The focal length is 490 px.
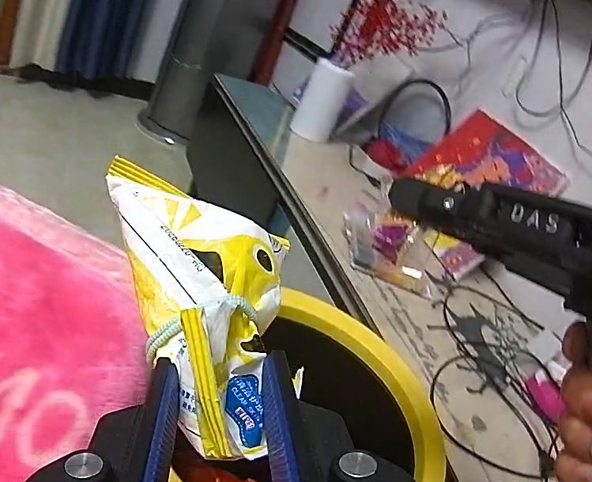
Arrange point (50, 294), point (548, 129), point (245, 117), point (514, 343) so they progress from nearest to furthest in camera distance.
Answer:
point (50, 294)
point (514, 343)
point (548, 129)
point (245, 117)

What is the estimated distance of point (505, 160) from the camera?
92.5 cm

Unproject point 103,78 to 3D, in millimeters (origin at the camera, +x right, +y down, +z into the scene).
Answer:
(-879, -776, 2077)

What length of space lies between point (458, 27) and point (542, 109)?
0.36 meters

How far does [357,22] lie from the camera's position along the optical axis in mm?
1158

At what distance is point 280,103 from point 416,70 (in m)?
0.41

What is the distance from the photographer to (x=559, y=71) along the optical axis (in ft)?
2.78

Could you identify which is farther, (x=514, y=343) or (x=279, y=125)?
(x=279, y=125)

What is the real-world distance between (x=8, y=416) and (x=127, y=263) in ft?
0.49

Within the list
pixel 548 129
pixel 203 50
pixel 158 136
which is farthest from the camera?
pixel 158 136

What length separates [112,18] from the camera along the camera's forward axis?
182.3 centimetres

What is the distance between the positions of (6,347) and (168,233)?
0.530 ft

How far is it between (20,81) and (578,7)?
2.14 meters

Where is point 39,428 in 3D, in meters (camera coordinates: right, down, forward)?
(-0.118, 0.089, 0.194)

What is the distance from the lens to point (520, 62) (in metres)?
0.94

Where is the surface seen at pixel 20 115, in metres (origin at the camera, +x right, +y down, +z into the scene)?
(-1.048, -0.504, 1.625)

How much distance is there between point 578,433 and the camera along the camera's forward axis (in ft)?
0.54

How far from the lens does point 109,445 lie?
0.08 metres

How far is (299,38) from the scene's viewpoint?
6.119ft

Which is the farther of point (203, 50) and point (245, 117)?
point (203, 50)

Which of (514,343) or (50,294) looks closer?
(50,294)

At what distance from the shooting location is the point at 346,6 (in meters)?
1.58

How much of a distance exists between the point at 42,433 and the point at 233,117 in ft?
3.53
